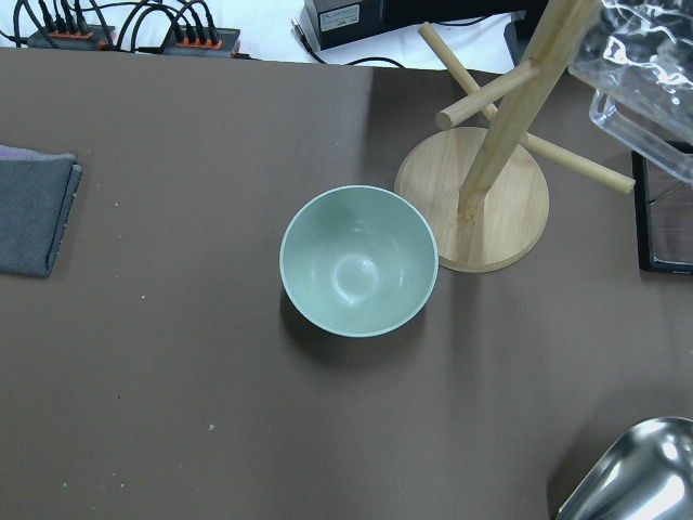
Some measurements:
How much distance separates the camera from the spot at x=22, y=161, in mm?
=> 510 millimetres
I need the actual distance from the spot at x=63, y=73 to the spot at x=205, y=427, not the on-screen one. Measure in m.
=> 0.41 metres
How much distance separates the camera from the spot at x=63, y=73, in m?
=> 0.55 metres
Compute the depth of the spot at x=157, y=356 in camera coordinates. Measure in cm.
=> 46 centimetres
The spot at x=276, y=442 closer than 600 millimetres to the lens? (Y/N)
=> Y
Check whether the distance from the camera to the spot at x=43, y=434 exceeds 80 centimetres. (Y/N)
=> N
